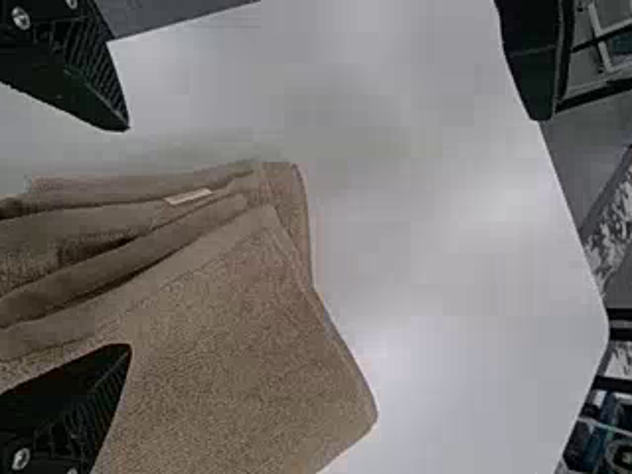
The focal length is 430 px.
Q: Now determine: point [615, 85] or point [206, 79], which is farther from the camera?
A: point [615, 85]
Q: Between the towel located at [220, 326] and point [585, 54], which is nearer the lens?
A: the towel located at [220, 326]
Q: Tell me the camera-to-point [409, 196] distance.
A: 40.7 cm
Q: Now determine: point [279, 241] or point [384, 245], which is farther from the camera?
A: point [384, 245]
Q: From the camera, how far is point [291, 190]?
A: 30.5 cm
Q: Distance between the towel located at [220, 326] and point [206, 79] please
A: 16.4 cm
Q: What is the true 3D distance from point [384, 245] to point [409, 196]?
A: 6.1 cm
